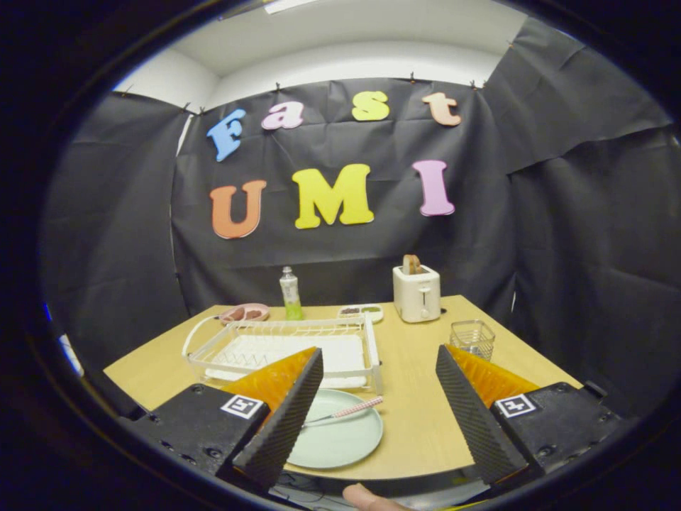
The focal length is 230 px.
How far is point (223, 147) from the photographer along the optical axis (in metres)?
0.966

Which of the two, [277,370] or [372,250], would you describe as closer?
[277,370]

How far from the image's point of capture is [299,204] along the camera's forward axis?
98.0 cm

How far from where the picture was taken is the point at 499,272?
87.9 centimetres

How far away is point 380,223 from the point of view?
0.953 m

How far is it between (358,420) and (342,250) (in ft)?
2.569

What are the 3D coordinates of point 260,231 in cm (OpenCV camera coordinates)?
(-37.1, -12.8, 100.3)

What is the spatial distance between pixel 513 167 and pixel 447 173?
1.140 feet

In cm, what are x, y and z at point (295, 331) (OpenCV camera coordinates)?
(-14.8, 26.7, 66.8)

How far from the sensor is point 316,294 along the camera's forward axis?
1006mm

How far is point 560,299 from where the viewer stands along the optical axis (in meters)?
0.523

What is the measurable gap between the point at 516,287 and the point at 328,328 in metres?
0.906

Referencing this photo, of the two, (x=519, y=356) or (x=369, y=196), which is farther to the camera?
(x=369, y=196)

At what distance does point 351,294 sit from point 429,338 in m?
0.494

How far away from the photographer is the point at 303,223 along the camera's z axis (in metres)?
0.987

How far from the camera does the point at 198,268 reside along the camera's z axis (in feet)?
3.414

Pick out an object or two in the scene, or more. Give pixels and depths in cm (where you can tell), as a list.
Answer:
- wooden table (411, 419): 24.3 cm
- white dish rack (291, 348)

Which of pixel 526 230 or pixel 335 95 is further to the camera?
pixel 335 95
